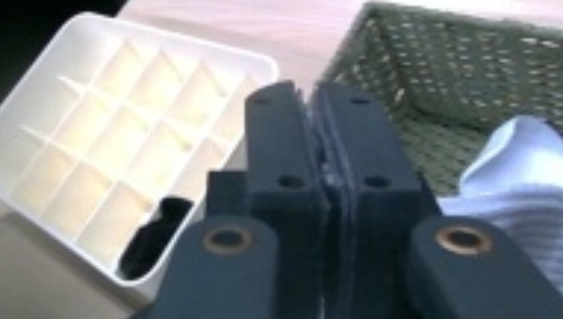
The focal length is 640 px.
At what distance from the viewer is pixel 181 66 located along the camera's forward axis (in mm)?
594

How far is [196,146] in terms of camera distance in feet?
1.682

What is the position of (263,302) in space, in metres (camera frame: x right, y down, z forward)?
(-0.002, 0.013, 0.063)

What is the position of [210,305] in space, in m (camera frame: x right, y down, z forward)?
(-0.007, 0.014, 0.062)

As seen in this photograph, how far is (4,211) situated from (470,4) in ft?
1.620

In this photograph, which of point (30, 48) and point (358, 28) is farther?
point (30, 48)

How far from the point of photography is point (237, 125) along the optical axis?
1.747 ft

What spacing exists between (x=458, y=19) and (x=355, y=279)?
0.326 meters

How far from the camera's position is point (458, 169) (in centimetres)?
45.3

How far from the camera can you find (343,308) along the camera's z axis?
0.287 feet

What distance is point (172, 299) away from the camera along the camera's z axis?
0.062 m

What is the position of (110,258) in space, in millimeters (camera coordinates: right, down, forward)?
(-137, 78, 514)

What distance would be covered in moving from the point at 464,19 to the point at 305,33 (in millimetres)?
242

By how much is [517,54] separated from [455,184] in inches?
4.22

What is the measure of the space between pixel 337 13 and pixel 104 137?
244 millimetres

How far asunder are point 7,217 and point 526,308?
2.152ft

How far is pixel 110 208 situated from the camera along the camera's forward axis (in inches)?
20.90

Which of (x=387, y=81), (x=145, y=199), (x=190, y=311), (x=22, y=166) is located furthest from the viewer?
(x=22, y=166)

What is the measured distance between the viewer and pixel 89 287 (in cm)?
55.2

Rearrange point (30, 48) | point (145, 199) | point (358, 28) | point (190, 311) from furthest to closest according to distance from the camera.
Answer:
1. point (30, 48)
2. point (145, 199)
3. point (358, 28)
4. point (190, 311)

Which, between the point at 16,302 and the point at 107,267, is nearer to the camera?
the point at 107,267

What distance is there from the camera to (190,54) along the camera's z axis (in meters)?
0.569
